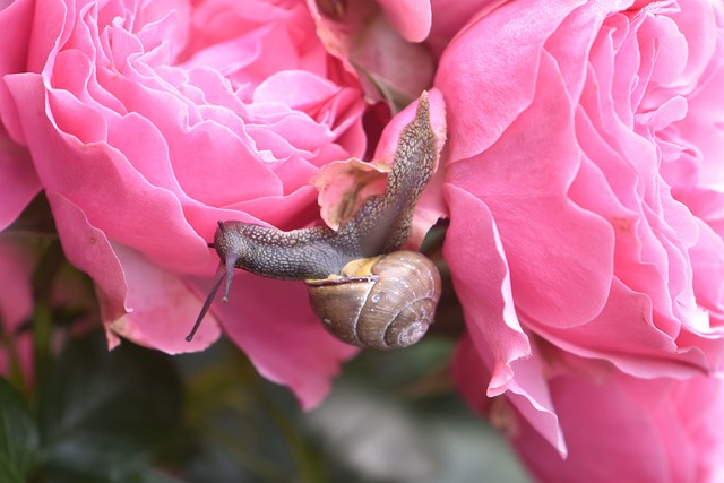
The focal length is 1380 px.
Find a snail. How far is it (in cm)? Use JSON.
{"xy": [352, 255], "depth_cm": 22.3}
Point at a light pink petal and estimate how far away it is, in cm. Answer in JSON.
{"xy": [542, 210], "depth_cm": 21.0}
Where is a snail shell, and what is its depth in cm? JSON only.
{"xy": [379, 300], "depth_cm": 21.3}
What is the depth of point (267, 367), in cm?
23.8
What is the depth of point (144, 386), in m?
0.270
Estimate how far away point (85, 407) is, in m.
0.263
